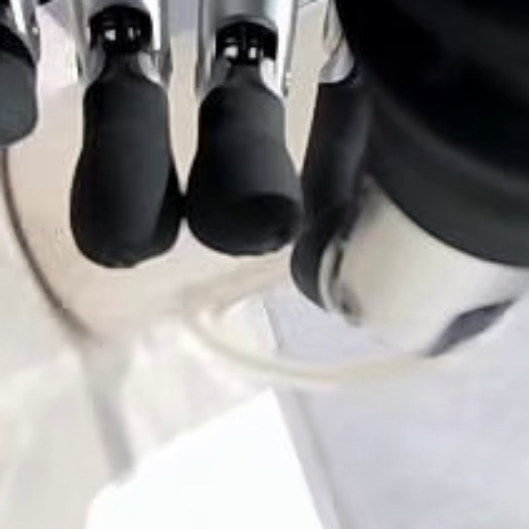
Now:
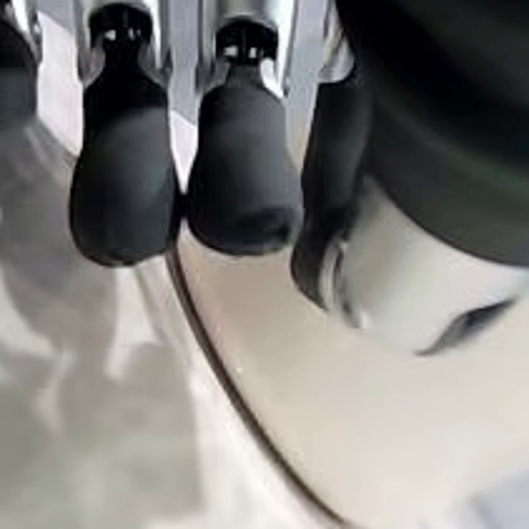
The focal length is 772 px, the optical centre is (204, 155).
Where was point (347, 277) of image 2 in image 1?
on the gripper
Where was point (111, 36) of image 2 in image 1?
on the gripper
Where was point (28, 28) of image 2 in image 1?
on the gripper
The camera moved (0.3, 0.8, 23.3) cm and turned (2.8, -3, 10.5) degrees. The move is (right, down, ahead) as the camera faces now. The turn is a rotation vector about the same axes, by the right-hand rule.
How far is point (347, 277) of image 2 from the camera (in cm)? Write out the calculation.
Same point in image 1: it moves with the camera, so can't triangulate
Estimated depth ~ 10.4 cm
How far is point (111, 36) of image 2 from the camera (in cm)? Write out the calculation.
Same point in image 1: it moves with the camera, so can't triangulate
Estimated depth ~ 13.2 cm
